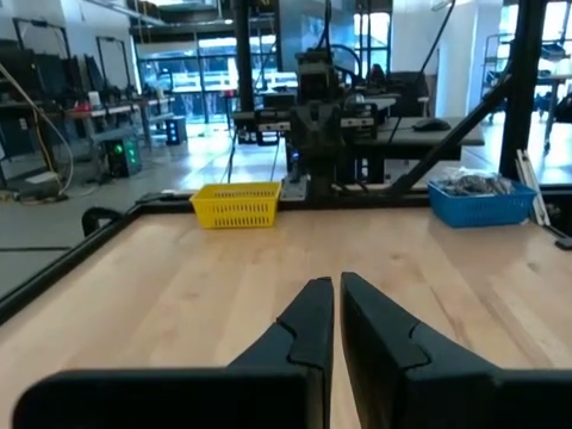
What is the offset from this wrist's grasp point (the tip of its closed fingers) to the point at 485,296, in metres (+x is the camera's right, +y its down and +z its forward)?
(0.217, 0.074, 0.327)

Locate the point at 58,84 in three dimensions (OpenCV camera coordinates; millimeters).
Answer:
(-2146, -1234, 3701)

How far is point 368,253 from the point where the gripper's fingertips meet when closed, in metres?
0.468

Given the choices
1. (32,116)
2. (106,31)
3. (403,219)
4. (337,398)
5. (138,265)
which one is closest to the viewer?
(337,398)

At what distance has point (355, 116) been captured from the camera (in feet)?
1.838

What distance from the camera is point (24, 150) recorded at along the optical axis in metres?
4.260

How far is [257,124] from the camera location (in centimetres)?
58.2

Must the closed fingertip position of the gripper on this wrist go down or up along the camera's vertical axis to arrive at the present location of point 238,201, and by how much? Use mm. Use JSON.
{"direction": "up", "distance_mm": 42}

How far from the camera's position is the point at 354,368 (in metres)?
0.088

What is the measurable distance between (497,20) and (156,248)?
4.476 meters

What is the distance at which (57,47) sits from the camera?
13.808 ft

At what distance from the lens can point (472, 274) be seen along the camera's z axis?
48.3cm

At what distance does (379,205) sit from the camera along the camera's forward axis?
748 millimetres

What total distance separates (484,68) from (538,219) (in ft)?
13.299

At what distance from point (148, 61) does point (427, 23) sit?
3.050 m

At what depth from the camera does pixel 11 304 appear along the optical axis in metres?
0.461

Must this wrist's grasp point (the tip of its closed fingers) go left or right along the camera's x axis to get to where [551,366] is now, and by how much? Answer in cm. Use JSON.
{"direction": "right", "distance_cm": 21.8}

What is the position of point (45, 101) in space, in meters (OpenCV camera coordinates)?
(-2.161, -1.014, 3.524)

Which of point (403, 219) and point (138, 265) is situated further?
point (403, 219)

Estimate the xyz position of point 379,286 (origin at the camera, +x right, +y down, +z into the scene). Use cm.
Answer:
(11.6, 8.9, 47.2)

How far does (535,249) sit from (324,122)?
352 mm

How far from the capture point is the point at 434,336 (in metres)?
0.068

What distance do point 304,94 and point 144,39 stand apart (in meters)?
4.613

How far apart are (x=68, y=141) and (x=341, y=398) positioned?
427.0cm

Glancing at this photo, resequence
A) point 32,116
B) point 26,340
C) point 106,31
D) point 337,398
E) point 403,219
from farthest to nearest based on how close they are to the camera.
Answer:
point 106,31 → point 32,116 → point 403,219 → point 26,340 → point 337,398

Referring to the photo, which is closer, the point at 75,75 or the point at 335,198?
the point at 335,198

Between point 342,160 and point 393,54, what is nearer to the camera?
point 342,160
